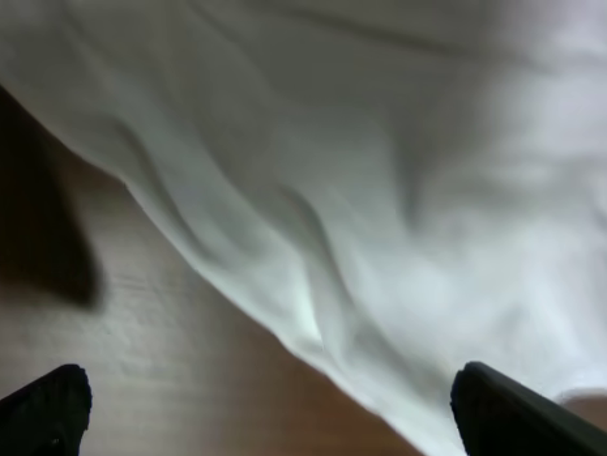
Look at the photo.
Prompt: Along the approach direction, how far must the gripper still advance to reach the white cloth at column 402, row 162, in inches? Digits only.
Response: 1.6

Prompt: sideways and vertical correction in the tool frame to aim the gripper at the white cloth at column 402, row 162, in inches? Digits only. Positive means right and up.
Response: [1.4, 1.6]

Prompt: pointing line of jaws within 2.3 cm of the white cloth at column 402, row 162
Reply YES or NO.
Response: NO.

